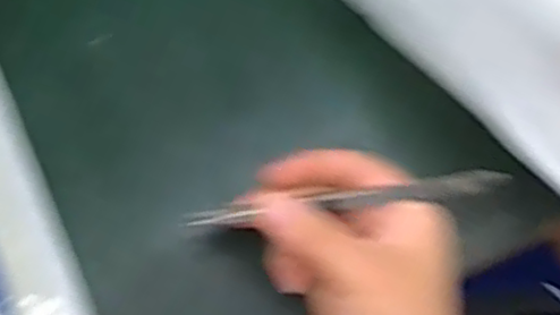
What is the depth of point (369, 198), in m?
0.324
